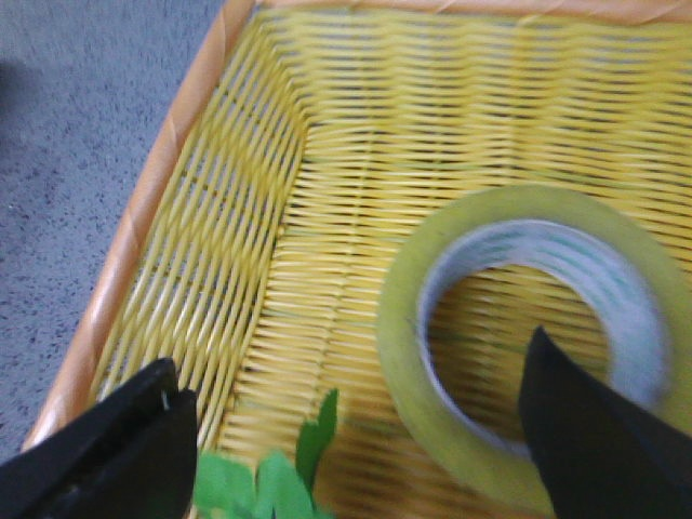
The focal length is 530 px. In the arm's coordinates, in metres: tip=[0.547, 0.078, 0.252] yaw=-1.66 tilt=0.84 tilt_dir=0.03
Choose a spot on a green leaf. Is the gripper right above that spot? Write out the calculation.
Green leaf: pixel (316, 437)
Going straight down, the gripper lands at: (392, 451)
Offset right in the image ≈ -0.027 m
Offset up in the image ≈ 0.004 m
Image right, in the arm's axes = (cos(yaw), sin(yaw)) = (cos(-1.66), sin(-1.66)) = (-0.089, -0.996)
Image up, in the arm's axes = (-sin(yaw), cos(yaw)) = (0.996, -0.089)
Move = offset right × image right + offset up × image up = -0.027 × (-0.089, -0.996) + 0.004 × (0.996, -0.089) = (0.006, 0.027) m
Target = tip + move = (0.547, 0.078) + (0.006, 0.027) = (0.553, 0.105) m
Length of the move = √(0.006² + 0.027²) = 0.028 m
Lined up (within 0.02 m)? 0.028 ≥ 0.02, so no
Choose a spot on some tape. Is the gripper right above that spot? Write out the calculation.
Tape: pixel (556, 231)
Going straight down, the gripper lands at: (392, 451)
Offset right in the image ≈ 0.070 m
Offset up in the image ≈ 0.074 m
Image right, in the arm's axes = (cos(yaw), sin(yaw)) = (cos(-1.66), sin(-1.66)) = (-0.089, -0.996)
Image up, in the arm's axes = (-sin(yaw), cos(yaw)) = (0.996, -0.089)
Move = offset right × image right + offset up × image up = 0.070 × (-0.089, -0.996) + 0.074 × (0.996, -0.089) = (0.067, -0.076) m
Target = tip + move = (0.547, 0.078) + (0.067, -0.076) = (0.614, 0.002) m
Length of the move = √(0.067² + (-0.076)²) = 0.101 m
Lined up (within 0.02 m)? 0.101 ≥ 0.02, so no
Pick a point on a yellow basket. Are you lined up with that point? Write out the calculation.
Yellow basket: pixel (328, 121)
Going straight down, the gripper lands at: (392, 451)
Offset right in the image ≈ -0.025 m
Offset up in the image ≈ 0.166 m
Image right, in the arm's axes = (cos(yaw), sin(yaw)) = (cos(-1.66), sin(-1.66)) = (-0.089, -0.996)
Image up, in the arm's axes = (-sin(yaw), cos(yaw)) = (0.996, -0.089)
Move = offset right × image right + offset up × image up = -0.025 × (-0.089, -0.996) + 0.166 × (0.996, -0.089) = (0.168, 0.010) m
Target = tip + move = (0.547, 0.078) + (0.168, 0.010) = (0.715, 0.088) m
Length of the move = √(0.168² + 0.010²) = 0.168 m
Lined up (within 0.02 m)? 0.168 ≥ 0.02, so no
